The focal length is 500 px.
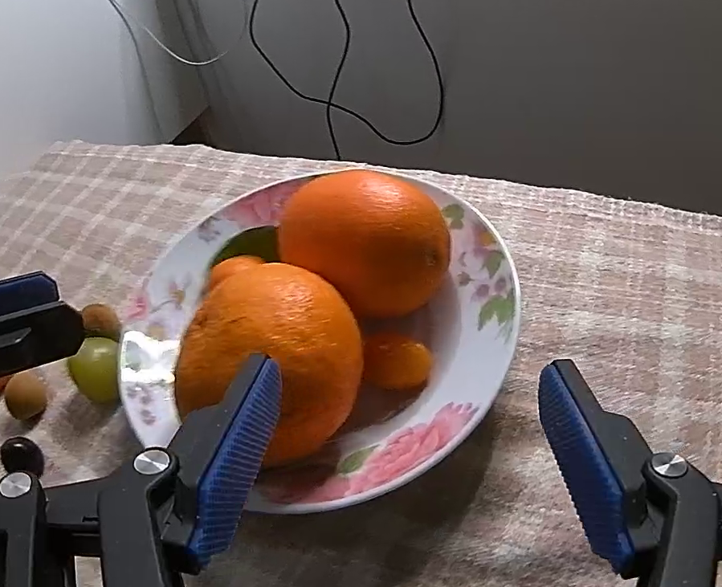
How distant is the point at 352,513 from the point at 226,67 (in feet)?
2.122

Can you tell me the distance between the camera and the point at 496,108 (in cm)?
53.8

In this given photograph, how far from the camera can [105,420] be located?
0.742ft

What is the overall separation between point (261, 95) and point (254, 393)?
640 millimetres

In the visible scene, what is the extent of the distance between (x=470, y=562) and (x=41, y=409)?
231 millimetres

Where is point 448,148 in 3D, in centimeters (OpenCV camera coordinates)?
(11.2, -18.6, 61.0)

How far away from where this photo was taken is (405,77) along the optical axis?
54.7cm

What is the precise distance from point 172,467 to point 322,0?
21.77 inches

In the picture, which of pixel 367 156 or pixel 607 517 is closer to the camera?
pixel 607 517

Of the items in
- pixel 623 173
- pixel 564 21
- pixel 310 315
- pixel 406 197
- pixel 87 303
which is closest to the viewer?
pixel 310 315

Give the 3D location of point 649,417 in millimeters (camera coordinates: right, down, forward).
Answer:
(116, 54, 173)

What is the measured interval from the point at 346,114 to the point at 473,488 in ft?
1.767

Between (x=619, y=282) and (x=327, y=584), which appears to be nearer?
(x=327, y=584)

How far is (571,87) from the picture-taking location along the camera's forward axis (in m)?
0.475

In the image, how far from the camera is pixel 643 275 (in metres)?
0.218

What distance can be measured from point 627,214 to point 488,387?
0.497ft

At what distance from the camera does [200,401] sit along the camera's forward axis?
0.149 metres

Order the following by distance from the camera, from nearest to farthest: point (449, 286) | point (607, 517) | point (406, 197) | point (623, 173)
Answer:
point (607, 517)
point (406, 197)
point (449, 286)
point (623, 173)

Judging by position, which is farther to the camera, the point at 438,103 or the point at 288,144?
the point at 288,144

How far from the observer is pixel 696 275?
20.9 cm

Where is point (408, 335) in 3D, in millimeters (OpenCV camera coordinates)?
(20, 18, 215)

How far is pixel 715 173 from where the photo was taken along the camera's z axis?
1.527 feet

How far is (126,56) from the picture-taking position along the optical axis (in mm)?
554
